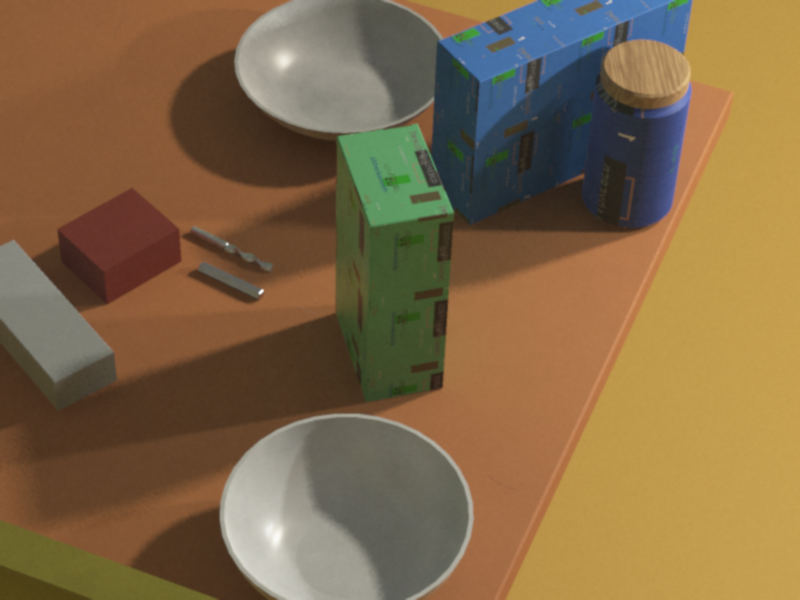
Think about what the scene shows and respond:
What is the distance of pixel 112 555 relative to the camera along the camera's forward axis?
1450 mm

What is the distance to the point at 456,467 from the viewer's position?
1439 mm

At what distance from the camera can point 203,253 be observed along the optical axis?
1.654m

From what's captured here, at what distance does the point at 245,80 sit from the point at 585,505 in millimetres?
849

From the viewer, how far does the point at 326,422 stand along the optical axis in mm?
1468

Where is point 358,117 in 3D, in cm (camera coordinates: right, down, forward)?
(-3.5, -15.4, 176.4)

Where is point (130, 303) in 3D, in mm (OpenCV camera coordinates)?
(-208, 3, 1615)

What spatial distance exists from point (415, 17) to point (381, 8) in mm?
34

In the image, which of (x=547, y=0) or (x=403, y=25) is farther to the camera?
(x=403, y=25)

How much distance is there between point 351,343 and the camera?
156.7cm

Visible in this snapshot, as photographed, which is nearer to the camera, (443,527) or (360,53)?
(443,527)

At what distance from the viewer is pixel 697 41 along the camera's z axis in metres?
2.980

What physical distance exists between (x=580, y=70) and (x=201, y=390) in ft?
1.274

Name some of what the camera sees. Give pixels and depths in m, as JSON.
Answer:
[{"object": "block", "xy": [119, 245], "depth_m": 1.607}, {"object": "jar", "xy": [636, 133], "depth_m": 1.606}]

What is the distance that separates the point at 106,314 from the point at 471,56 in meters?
0.342

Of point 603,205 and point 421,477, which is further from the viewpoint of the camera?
point 603,205

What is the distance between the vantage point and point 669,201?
66.15 inches

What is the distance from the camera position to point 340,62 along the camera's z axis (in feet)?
5.944
